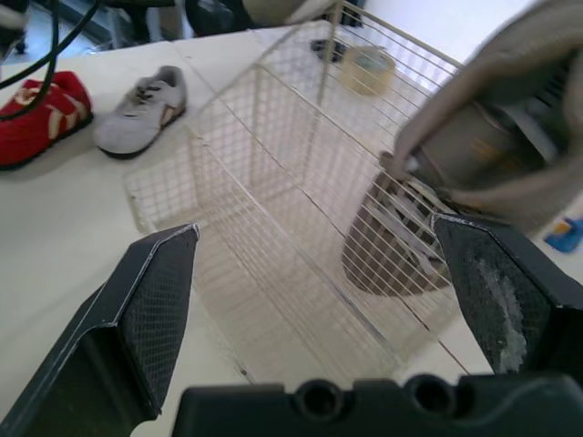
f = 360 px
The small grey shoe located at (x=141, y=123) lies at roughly 18.0 inches from the camera.
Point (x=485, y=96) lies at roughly 6.8 inches from the camera.
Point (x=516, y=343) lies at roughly 2.6 inches from the camera.
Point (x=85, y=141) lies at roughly 18.5 inches from the camera.
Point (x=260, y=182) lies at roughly 18.6 inches from the camera.
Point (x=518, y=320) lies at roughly 2.6 inches from the camera.
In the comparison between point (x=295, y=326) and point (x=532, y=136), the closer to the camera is point (x=532, y=136).
